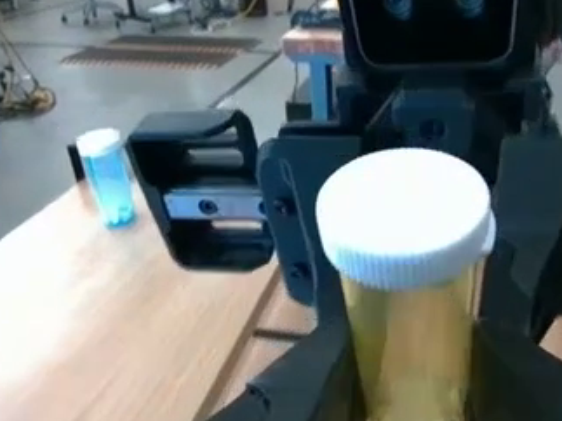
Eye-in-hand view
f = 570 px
**Depth to point (11, 357), please.
A) 0.176 m
B) 0.519 m
C) 0.303 m
D) 0.890 m**
C

**So how far away from us is point (456, 251) in this picture?
A) 0.074 m
B) 0.140 m
C) 0.021 m
D) 0.040 m**
A

**Estimate depth: point (307, 359).
A) 0.084 m
B) 0.176 m**
A

**How far is point (458, 258) to point (11, 357)?
A) 0.198 m
B) 0.286 m**
B

**Of point (211, 87) and point (458, 258), which sits deeper in the scene?
A) point (211, 87)
B) point (458, 258)**
A

**What's the spatial distance between point (4, 40) and point (254, 359)?
A) 14.651 m
B) 3.174 m
C) 8.799 m
D) 5.285 m**
D

**What's the distance to point (4, 40) from the camera position?
A) 2.381 m
B) 4.905 m
C) 3.418 m
D) 7.040 m**
B

**Please determine how far apart point (307, 359) and point (211, 87) are.
A) 14.310 m
B) 4.075 m
C) 7.637 m**
B

